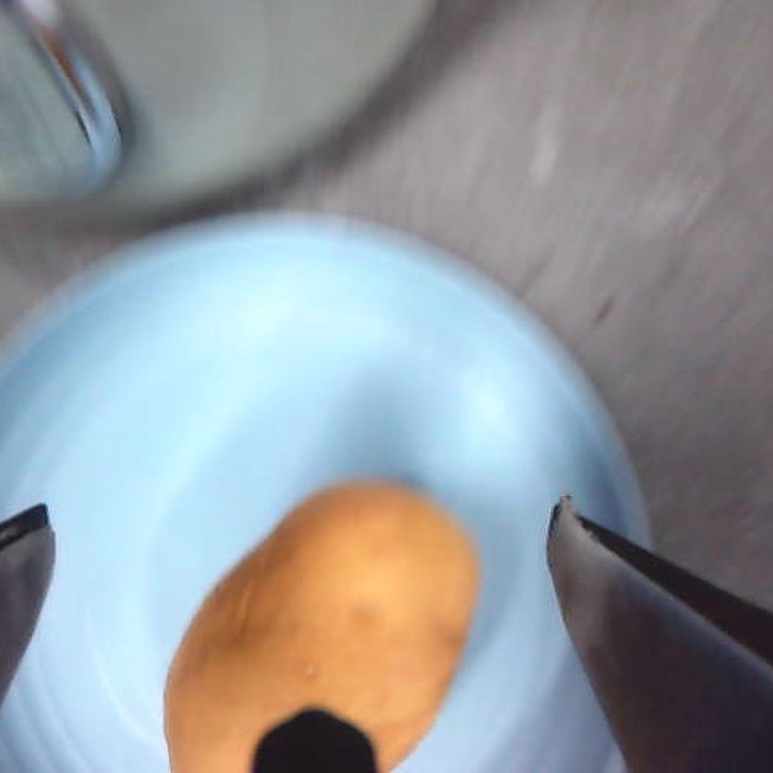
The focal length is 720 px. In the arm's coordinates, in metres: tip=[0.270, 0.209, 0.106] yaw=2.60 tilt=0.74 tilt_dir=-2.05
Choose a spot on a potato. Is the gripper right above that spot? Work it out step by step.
Potato: at (345, 615)
Spot straight below the gripper: (308, 551)
Offset right in the picture: about 0.007 m
Offset up in the picture: about -0.014 m
Picture right, in the arm's axes = (cos(yaw), sin(yaw)) = (cos(2.60), sin(2.60)) = (-0.857, 0.516)
Picture up, in the arm's axes = (-sin(yaw), cos(yaw)) = (-0.516, -0.857)
Move = offset right * picture right + offset up * picture up = 0.007 * (-0.857, 0.516) + (-0.014) * (-0.516, -0.857) = (0.001, 0.016) m
Target = tip + move = (0.270, 0.209) + (0.001, 0.016) = (0.271, 0.225) m
Length of the move = sqrt(0.001^2 + 0.016^2) = 0.016 m
Lined up (within 0.02 m)? 0.016 < 0.02, so yes
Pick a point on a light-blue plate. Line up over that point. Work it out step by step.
Light-blue plate: at (245, 363)
Spot straight below the gripper: (308, 551)
Offset right in the picture: about -0.024 m
Offset up in the picture: about 0.066 m
Picture right, in the arm's axes = (cos(yaw), sin(yaw)) = (cos(2.60), sin(2.60)) = (-0.857, 0.516)
Picture up, in the arm's axes = (-sin(yaw), cos(yaw)) = (-0.516, -0.857)
Move = offset right * picture right + offset up * picture up = -0.024 * (-0.857, 0.516) + 0.066 * (-0.516, -0.857) = (-0.013, -0.069) m
Target = tip + move = (0.270, 0.209) + (-0.013, -0.069) = (0.257, 0.140) m
Length of the move = sqrt((-0.013)^2 + (-0.069)^2) = 0.070 m
Lined up to begin with (within 0.02 m)? 0.070 >= 0.02, so no
